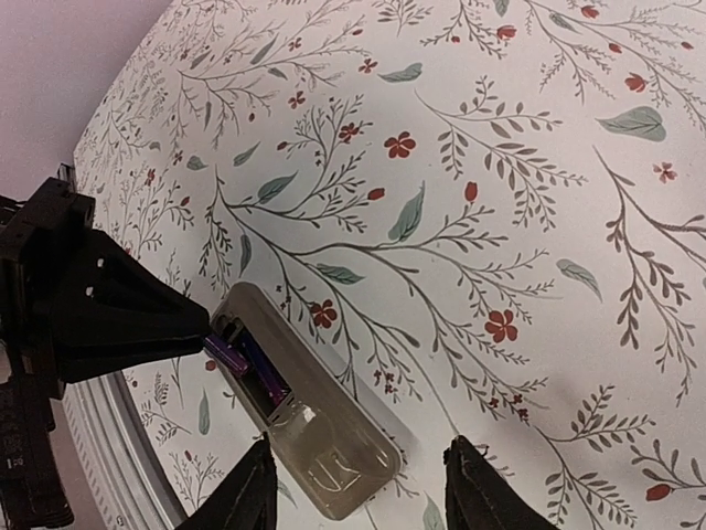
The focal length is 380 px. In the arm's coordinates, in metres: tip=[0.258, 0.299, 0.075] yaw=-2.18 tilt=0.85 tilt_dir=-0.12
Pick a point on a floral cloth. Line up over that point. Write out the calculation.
Floral cloth: at (457, 187)
Where the gripper would land: (434, 420)
Error right in the image: about 0.019 m
Error up in the image: about 0.105 m
Image right, in the arm's axes = (cos(yaw), sin(yaw)) = (cos(-2.18), sin(-2.18)) = (-0.572, -0.820)
Image up, in the arm's axes = (-sin(yaw), cos(yaw)) = (0.820, -0.572)
Move = error right * image right + error up * image up = 0.019 * (-0.572, -0.820) + 0.105 * (0.820, -0.572) = (0.075, -0.076) m
Target = tip + move = (0.258, 0.299) + (0.075, -0.076) = (0.333, 0.223) m
Length of the move = sqrt(0.075^2 + (-0.076)^2) = 0.107 m
Lined up already (within 0.02 m)? 0.107 >= 0.02, so no
